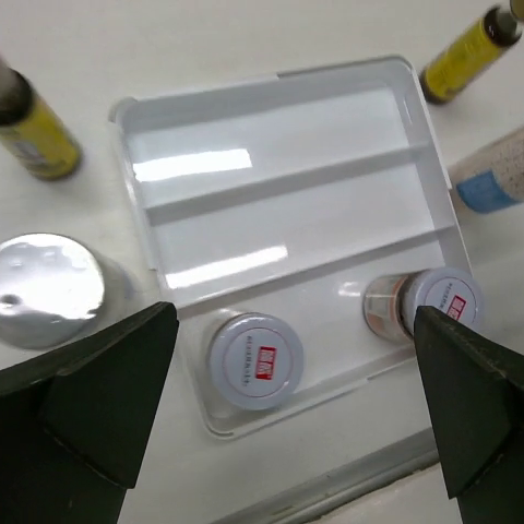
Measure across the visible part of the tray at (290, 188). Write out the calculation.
Physical size ≈ 26.8 cm
Opposite edges: (255, 82), (349, 389)
Apparent size = sqrt((349 - 255)^2 + (389 - 82)^2) = 321 px
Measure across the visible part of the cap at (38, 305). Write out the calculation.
Physical size ≈ 5.5 cm
Opposite edges: (38, 234), (38, 348)
Apparent size = 348 - 234 = 114 px
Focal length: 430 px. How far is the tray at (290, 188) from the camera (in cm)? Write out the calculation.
Depth = focal length * physical size / apparent size = 430 * 26.8 / 321 = 35.9 cm
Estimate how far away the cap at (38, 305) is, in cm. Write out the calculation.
Depth = focal length * physical size / apparent size = 430 * 5.5 / 114 = 20.7 cm
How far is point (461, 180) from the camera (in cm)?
39.3
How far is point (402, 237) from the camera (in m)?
0.411
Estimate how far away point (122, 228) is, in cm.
35.6
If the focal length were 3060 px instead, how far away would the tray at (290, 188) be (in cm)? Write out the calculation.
Depth = focal length * physical size / apparent size = 3060 * 26.8 / 321 = 255.5 cm
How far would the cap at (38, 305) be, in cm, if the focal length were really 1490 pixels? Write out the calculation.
Depth = focal length * physical size / apparent size = 1490 * 5.5 / 114 = 71.9 cm
